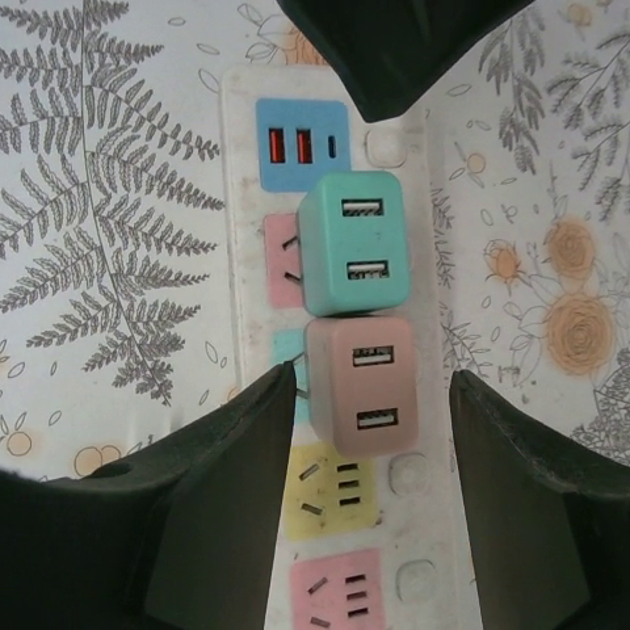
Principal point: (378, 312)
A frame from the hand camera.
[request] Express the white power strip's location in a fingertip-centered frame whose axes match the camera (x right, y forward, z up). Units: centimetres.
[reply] (1.1, 4.7, -5.8)
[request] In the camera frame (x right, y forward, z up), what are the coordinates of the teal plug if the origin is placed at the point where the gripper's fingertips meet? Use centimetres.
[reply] (-0.5, -0.2, 4.2)
